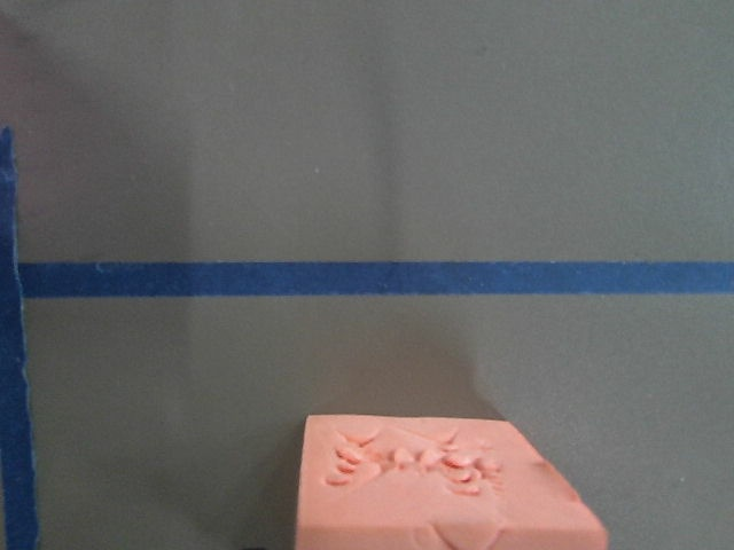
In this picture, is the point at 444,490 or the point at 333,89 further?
the point at 333,89

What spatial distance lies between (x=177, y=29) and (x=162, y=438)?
114 mm

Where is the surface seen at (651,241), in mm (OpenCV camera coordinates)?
(86, -11, 161)

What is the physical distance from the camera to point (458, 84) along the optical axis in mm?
151

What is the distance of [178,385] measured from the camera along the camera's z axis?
153 millimetres

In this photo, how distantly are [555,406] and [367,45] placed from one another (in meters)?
0.120

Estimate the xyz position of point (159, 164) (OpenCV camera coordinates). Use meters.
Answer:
(-0.057, -0.031, 0.147)

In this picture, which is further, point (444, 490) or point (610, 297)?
point (610, 297)

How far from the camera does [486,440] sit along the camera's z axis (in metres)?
0.146

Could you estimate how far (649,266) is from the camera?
0.529ft

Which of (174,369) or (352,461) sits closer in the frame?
(352,461)

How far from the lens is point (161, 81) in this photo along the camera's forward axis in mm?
144

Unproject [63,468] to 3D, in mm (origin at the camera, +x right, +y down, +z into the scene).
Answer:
(-87, 55, 153)

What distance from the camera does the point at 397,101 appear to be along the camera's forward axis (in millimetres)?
150

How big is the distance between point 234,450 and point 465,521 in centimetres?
7.8

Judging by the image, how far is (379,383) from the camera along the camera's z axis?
0.518ft

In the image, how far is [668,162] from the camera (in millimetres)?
158

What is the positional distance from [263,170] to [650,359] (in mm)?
130

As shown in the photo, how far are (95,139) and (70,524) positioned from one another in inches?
4.36

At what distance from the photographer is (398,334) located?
157 millimetres

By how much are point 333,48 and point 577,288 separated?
3.90 inches
